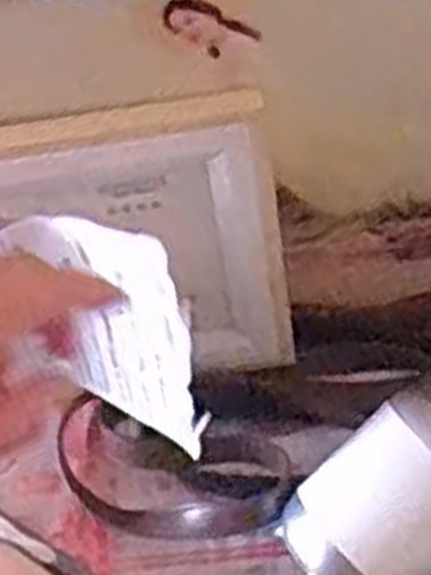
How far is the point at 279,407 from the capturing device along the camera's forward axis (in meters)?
0.595

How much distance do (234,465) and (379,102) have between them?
0.624 feet

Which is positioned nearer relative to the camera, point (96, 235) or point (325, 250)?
point (96, 235)

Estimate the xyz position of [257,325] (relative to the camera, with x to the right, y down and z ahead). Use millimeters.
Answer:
(22, 20, 584)

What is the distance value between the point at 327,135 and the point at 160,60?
8.9cm

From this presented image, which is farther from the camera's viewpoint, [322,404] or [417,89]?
[322,404]

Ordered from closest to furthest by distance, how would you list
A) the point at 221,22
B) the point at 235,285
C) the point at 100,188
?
the point at 221,22, the point at 100,188, the point at 235,285

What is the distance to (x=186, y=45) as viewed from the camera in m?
0.467

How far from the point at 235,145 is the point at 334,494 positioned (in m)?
0.162

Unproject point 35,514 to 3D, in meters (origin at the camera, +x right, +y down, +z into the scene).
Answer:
(-0.092, 0.116, 0.581)

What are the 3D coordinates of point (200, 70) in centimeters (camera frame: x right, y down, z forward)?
(-0.6, -9.0, 47.5)

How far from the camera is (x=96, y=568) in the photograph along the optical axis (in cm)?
56.9

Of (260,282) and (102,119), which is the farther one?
(260,282)

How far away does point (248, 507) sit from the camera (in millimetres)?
532

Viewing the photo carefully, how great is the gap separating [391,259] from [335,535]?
0.490 ft

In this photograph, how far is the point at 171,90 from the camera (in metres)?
0.481

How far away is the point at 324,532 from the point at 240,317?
124mm

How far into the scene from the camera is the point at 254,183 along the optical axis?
0.519 meters

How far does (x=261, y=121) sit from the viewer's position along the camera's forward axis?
498mm

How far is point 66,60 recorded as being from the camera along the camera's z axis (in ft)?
1.535

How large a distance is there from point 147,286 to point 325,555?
0.143 meters

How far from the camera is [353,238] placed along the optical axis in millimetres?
564

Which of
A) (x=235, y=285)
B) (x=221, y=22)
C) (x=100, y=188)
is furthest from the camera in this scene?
(x=235, y=285)
